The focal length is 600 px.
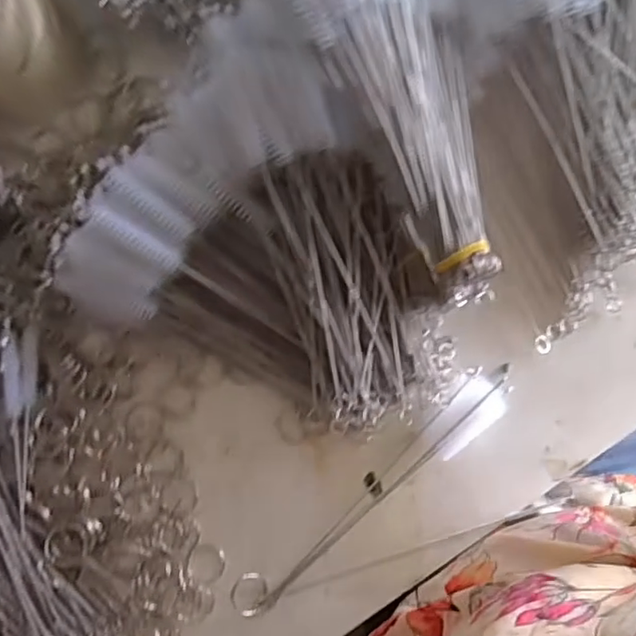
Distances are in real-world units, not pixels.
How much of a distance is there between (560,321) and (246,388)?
204 millimetres

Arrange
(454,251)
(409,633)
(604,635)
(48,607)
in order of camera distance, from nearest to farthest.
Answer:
(604,635) → (409,633) → (454,251) → (48,607)

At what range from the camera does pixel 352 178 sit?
352mm

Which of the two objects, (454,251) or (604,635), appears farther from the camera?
(454,251)

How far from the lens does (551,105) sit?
0.358 metres

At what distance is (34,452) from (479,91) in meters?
0.354

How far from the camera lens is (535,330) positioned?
0.367 m

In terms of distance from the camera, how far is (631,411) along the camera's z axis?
0.351 m

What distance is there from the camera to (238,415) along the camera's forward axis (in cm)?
38.6

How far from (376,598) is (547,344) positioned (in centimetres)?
19.7

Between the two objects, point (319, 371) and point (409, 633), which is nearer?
point (409, 633)

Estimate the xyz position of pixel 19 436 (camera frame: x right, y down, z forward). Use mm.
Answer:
(-177, 77, 385)

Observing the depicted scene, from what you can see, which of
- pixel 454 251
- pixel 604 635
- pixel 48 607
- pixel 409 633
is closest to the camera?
pixel 604 635

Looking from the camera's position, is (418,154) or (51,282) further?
(51,282)

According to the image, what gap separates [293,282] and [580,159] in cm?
18.0

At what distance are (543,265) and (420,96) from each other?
124mm

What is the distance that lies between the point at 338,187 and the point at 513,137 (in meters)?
0.125

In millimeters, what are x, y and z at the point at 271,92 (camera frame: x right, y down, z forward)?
(-19, -111, 348)

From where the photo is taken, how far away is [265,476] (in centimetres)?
37.9

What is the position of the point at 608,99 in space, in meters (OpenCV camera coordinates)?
(0.173, -0.124, 0.362)

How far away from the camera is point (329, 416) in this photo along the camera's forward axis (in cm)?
34.7

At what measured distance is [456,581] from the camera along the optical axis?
12.25 inches

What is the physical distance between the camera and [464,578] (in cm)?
30.9
